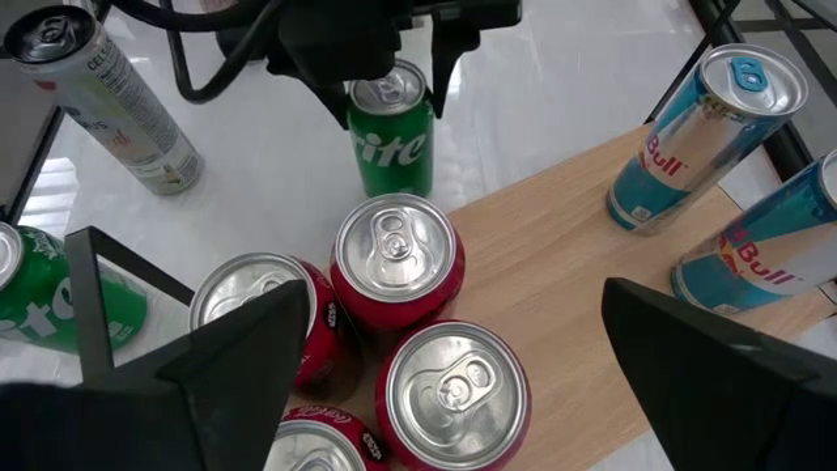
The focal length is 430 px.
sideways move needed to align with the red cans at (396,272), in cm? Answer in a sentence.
Seen from the wrist camera, the red cans at (396,272) is offset from the fingertips by 2.0 cm to the left.

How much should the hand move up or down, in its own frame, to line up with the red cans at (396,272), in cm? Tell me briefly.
The gripper should go 2.6 cm down.

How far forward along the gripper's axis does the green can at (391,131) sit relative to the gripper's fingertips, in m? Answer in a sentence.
The along-axis distance from the fingertips to the green can at (391,131) works out to 0.200 m.

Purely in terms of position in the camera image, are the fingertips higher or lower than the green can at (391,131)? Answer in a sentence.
The fingertips are lower in the camera image.

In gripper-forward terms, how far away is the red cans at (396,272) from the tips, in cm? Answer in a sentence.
Depth-wise, along the approach, the red cans at (396,272) lies in front of the fingers by 7.3 cm.

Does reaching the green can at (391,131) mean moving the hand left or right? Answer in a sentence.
Relative to the gripper, the green can at (391,131) is on the left.

